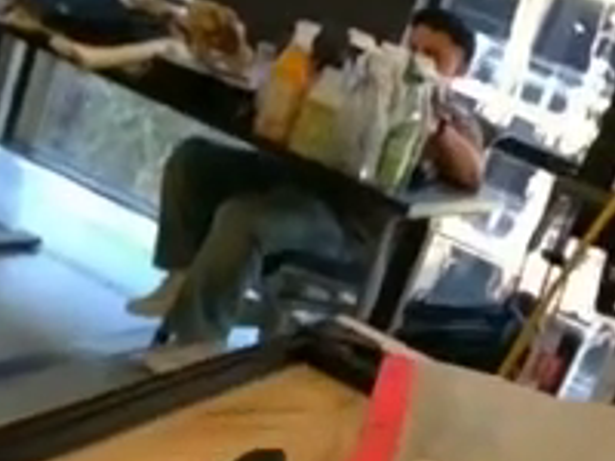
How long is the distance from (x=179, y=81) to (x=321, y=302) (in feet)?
2.705

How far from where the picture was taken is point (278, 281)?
9.675ft

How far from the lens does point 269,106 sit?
2.336 m

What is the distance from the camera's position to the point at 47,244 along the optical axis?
371.1 cm

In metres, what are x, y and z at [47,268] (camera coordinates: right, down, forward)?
(-0.893, 0.142, 3.511)

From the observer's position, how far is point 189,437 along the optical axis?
659 mm

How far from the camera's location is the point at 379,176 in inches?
88.93

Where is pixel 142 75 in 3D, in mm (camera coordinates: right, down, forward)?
(-394, -370, 2495)

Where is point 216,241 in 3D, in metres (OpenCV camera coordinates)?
(-0.252, 0.038, 2.874)

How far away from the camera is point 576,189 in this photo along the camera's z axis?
1268 millimetres

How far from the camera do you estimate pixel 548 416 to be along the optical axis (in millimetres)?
792

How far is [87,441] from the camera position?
609mm

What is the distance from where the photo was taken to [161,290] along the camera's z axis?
3.129 metres
